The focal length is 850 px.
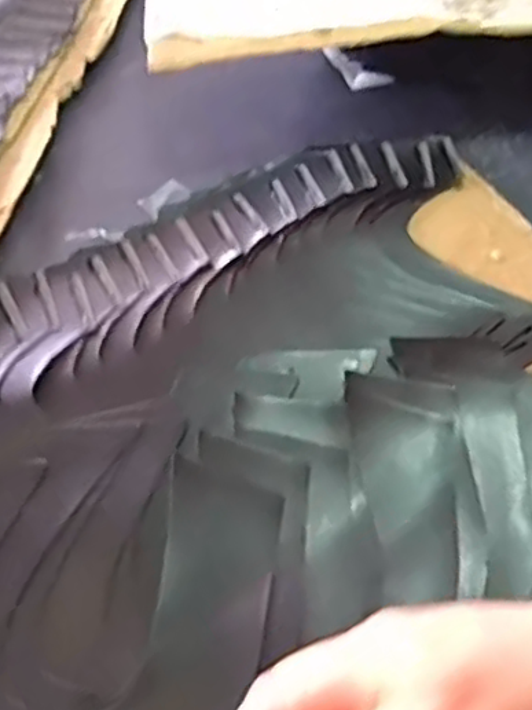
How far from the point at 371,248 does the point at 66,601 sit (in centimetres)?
24.9

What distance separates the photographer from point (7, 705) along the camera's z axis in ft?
1.16

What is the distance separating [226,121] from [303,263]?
15.3 centimetres

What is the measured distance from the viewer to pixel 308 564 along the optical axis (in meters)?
0.38

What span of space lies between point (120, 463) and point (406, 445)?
0.14 meters

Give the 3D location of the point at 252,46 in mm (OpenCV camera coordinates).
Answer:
(-8, -188, 510)

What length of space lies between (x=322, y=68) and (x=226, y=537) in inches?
14.53

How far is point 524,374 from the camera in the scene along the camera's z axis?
420mm

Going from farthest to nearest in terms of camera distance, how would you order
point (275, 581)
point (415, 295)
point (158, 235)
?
point (158, 235)
point (415, 295)
point (275, 581)

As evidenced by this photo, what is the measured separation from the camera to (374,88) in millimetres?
575

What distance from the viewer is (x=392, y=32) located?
0.51 meters

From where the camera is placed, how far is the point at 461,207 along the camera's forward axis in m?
0.50

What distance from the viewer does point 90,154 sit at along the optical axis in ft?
1.87

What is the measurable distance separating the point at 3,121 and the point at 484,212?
0.33m

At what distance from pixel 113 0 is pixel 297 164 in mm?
247

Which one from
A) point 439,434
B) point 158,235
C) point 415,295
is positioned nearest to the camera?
point 439,434

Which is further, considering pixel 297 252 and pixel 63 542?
pixel 297 252

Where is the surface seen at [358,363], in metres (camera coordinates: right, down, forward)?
(0.047, 0.004, 0.433)

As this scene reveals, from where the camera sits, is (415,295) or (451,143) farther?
(451,143)

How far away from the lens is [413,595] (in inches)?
14.47

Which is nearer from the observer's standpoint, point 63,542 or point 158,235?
point 63,542

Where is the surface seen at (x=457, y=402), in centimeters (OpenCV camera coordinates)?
(9.5, 2.3, 41.8)

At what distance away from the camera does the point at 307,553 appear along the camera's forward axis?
14.99 inches
